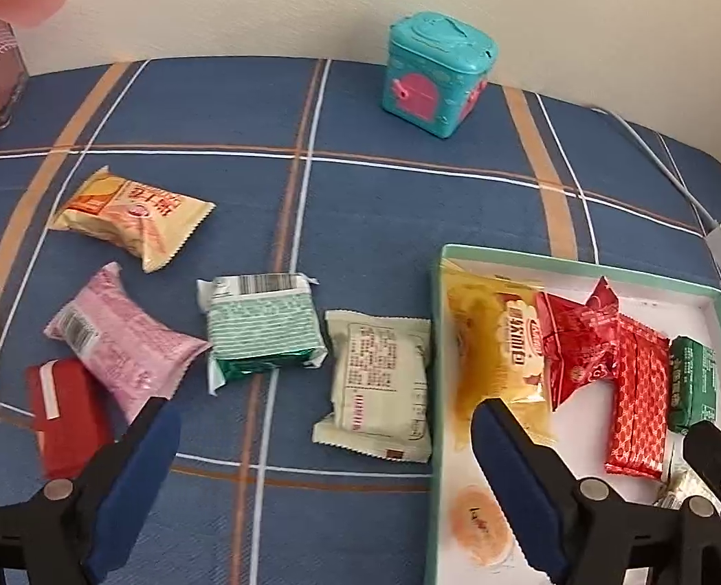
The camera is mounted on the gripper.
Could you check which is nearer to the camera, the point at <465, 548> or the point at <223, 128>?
The point at <465, 548>
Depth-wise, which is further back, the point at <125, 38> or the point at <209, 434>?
The point at <125, 38>
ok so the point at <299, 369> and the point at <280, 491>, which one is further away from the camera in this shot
The point at <299, 369>
